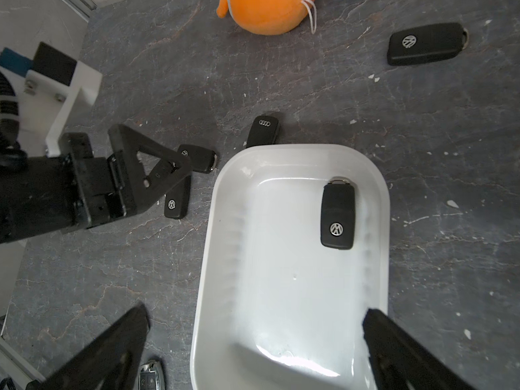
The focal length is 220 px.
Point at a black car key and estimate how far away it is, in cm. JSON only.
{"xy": [337, 203], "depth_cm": 23.2}
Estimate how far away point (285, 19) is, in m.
0.264
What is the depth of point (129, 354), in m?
0.083
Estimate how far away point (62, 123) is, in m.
0.181
